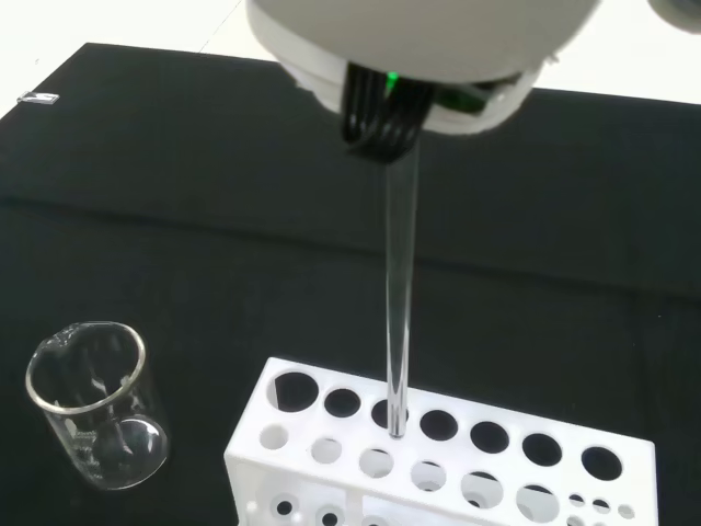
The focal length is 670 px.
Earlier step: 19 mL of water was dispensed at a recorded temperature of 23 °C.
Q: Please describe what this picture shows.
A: A gripper is positioned over a white rack with a slender, clear glass rod or tube extending down to it, while an empty glass beaker stands to the left on a black cloth.
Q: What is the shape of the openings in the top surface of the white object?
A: The openings are round.
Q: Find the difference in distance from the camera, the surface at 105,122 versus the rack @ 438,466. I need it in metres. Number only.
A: 0.396
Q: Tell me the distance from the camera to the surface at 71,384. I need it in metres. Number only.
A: 0.439
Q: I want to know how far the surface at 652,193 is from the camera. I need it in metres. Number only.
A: 0.677
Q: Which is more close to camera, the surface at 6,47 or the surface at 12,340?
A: surface at 12,340
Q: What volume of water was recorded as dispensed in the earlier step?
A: 19 mL
